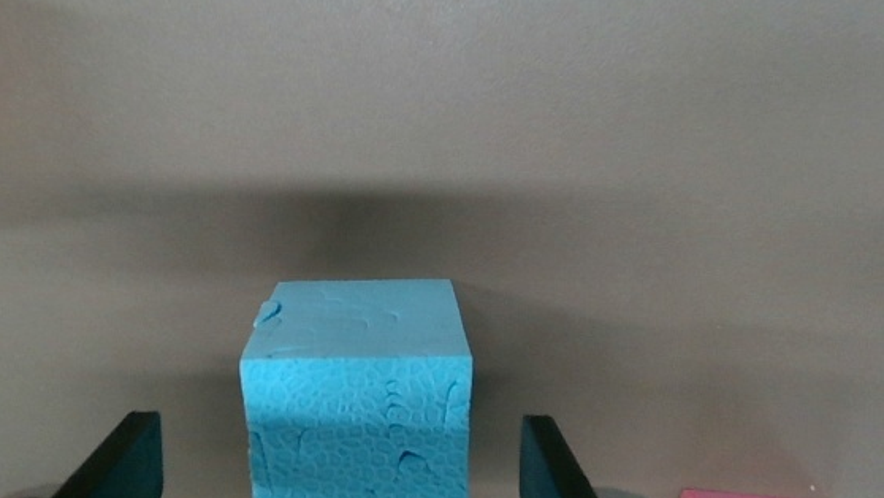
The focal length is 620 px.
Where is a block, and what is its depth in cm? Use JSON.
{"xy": [354, 365], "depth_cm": 15.0}
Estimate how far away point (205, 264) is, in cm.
20.7
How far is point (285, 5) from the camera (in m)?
0.192
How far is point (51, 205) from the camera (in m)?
0.203
